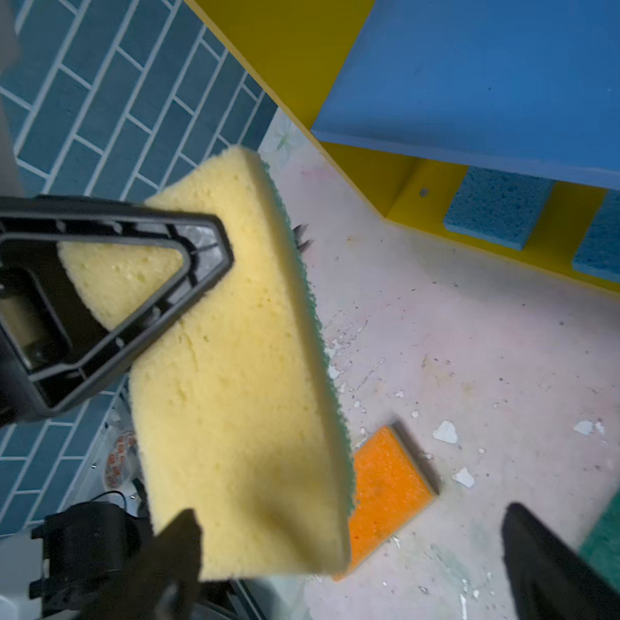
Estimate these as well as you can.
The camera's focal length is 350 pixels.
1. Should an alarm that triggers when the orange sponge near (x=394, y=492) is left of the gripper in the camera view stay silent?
yes
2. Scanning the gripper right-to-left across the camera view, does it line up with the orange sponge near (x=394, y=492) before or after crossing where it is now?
before
